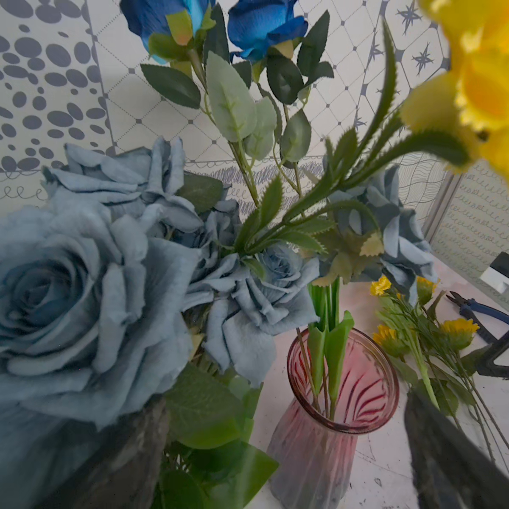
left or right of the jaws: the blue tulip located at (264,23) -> left
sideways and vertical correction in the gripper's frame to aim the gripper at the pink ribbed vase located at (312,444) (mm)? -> 25 millimeters right, 194 millimeters down
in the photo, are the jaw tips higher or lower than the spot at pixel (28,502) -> higher
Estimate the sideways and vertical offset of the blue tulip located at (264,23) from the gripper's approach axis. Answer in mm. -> 17 millimeters left, 133 millimeters up
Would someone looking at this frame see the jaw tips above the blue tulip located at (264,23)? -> no
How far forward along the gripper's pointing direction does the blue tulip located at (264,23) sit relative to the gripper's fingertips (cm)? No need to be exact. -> roughly 21 centimeters
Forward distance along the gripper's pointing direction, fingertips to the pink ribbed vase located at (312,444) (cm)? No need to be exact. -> roughly 10 centimeters
